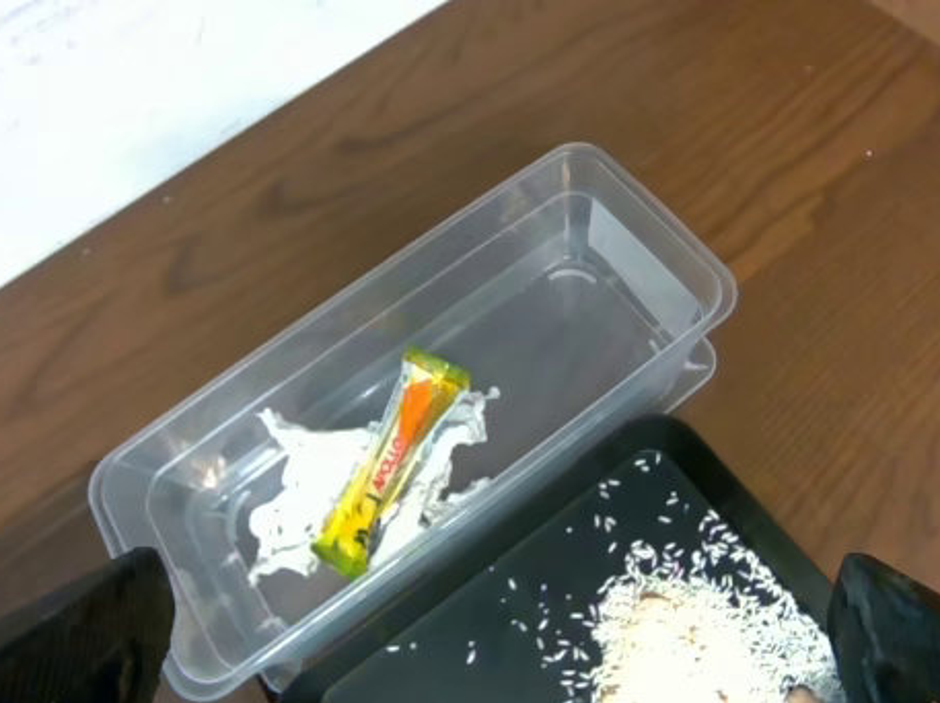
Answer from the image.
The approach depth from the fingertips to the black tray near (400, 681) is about 19.2 cm.
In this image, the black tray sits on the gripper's left.
